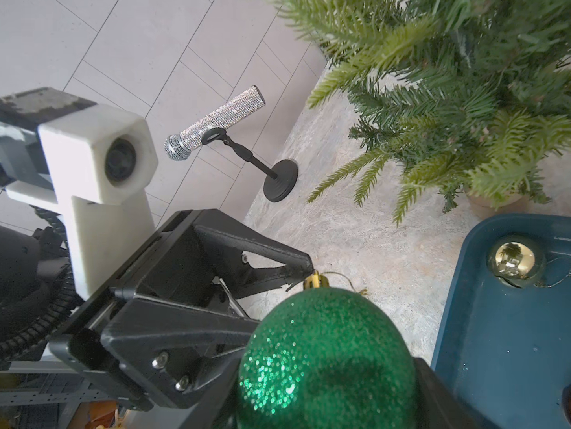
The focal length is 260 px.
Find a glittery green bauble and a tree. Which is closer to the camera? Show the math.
Glittery green bauble: pixel (326, 368), depth: about 7.7 cm
Tree: pixel (476, 35), depth: about 14.4 cm
Depths: 7.7 < 14.4
Closer: glittery green bauble
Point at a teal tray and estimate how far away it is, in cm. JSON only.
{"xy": [518, 344], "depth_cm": 30.8}
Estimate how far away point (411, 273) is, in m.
0.415
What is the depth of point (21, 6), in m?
0.457
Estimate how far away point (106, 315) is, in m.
0.131
